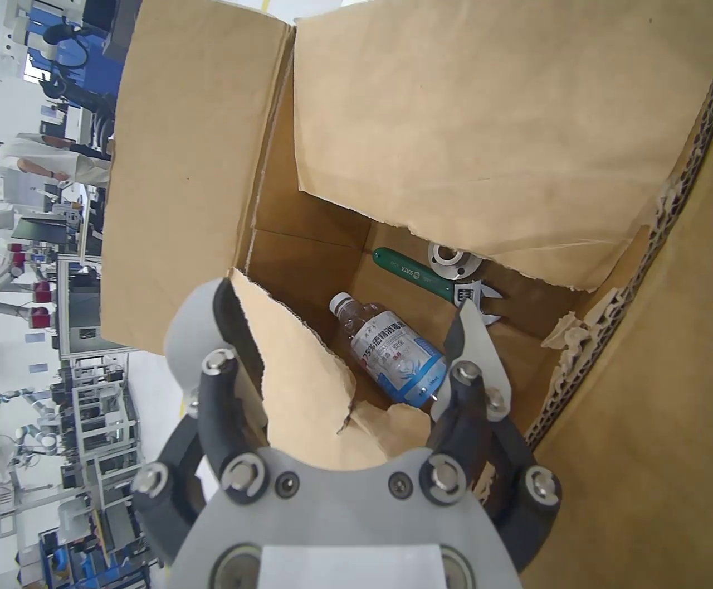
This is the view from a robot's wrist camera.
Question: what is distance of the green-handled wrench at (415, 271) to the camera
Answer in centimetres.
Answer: 28.9 centimetres

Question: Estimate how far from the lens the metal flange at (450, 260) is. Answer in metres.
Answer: 0.259 metres

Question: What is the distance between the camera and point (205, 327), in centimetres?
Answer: 9.3 centimetres

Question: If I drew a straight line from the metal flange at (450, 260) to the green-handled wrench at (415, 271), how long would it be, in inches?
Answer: 1.6 inches

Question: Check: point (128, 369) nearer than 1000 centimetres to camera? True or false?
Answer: True

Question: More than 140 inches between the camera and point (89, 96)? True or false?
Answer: False

